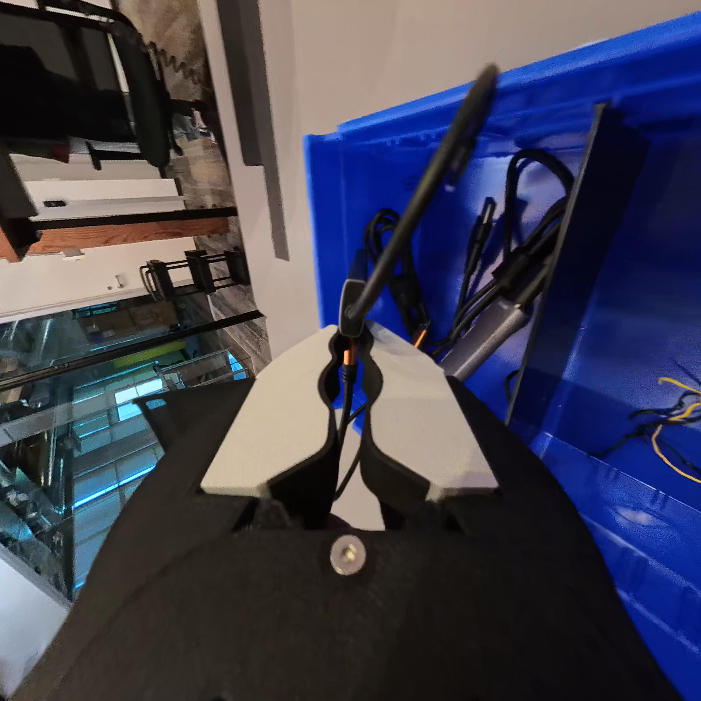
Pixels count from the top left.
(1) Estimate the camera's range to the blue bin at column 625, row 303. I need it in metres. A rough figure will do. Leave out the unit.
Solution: 0.16
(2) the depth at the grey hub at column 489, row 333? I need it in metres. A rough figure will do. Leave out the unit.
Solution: 0.14
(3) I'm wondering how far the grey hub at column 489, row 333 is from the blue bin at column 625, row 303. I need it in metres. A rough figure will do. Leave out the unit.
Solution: 0.09
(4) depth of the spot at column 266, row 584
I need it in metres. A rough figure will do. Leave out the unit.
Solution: 0.05
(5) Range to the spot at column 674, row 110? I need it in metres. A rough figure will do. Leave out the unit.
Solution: 0.10
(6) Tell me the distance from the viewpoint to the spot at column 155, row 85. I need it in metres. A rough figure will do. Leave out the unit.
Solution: 1.33
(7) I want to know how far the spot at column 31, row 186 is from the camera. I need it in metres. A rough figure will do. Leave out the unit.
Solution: 2.59
